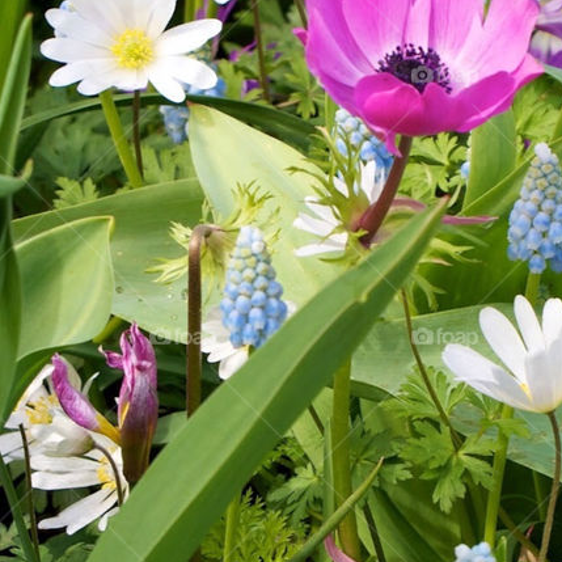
How far is the point at <167, 54> from where the picture was taken (centimeters)? Digits only. -> 65.0
Give the 3D distance separating the pink anemone flower at pixel <415, 43> and the magenta flower bud at pixel <135, 400>. (in centimeters) Digits only. -> 11.0
In this picture, how far from the camera is the pink anemone flower at pixel <415, 43> (centimeters)? Digits only. -> 55.3
Need depth of the magenta flower bud at pixel <135, 400> from the camera. (in centimeters) Digits only. -> 55.9
What distance separates the point at <440, 36> from the camera (centimeters)? Digits only. -> 55.4
